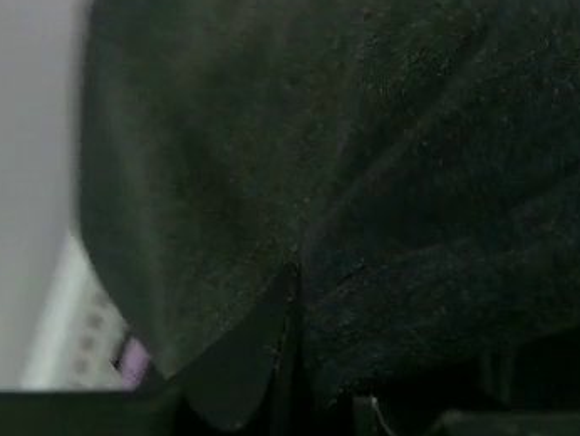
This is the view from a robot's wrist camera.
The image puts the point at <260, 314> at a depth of 11.1 centimeters.
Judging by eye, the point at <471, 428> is 3.5 centimeters from the camera.
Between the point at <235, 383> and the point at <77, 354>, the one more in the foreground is the point at <235, 383>.
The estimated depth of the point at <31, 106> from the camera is 29.8 centimeters.
